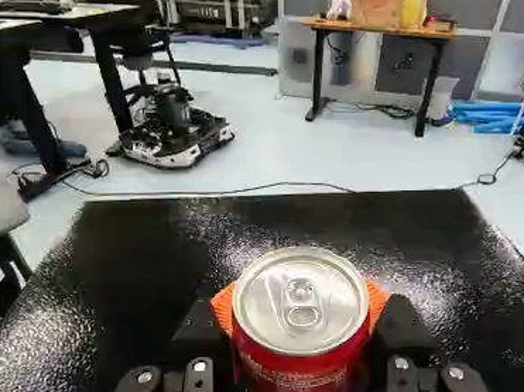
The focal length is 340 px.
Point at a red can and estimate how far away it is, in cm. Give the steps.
Pixel: (298, 301)
Opposite edges: (237, 352), (360, 352)
Size in the image = 360 − 237 = 123 px
True size ≈ 4.7 cm
Depth = focal length × true size / size in the image = 340 × 4.7 / 123 = 13.0 cm
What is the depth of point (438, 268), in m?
0.32
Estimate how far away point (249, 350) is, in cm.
12.5
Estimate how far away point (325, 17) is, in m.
2.51
